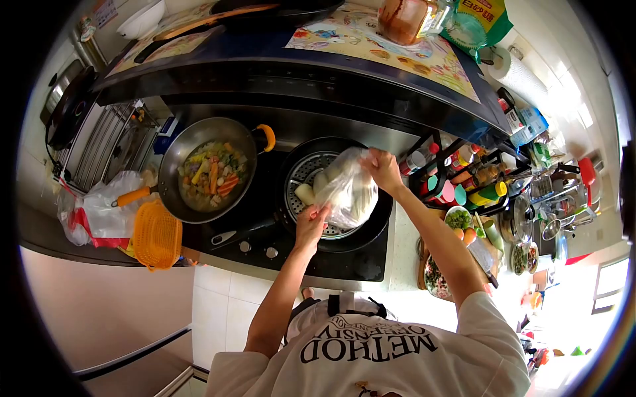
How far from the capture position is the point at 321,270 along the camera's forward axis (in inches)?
25.00

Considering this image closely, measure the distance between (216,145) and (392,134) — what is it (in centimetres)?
70.7

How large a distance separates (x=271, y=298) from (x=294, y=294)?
0.049m

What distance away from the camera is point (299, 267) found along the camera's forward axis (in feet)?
1.255

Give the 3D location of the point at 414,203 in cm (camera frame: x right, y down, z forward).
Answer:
(17.8, 2.2, 38.6)

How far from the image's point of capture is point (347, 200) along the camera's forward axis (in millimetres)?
479

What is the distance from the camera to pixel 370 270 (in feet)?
2.139

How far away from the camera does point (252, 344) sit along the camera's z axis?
0.278 meters

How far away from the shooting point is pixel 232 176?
0.584m

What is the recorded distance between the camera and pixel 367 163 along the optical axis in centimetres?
46.0

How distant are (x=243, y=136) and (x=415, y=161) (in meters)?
0.580

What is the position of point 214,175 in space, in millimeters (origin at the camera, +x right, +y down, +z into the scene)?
(-344, -54, 557)

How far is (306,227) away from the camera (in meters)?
0.408

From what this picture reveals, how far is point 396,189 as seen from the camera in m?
0.406

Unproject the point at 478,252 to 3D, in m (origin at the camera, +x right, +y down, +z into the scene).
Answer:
(0.672, 0.264, 0.687)

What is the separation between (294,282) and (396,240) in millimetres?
454

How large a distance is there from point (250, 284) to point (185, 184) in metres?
1.046

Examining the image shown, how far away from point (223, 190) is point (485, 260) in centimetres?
108.1
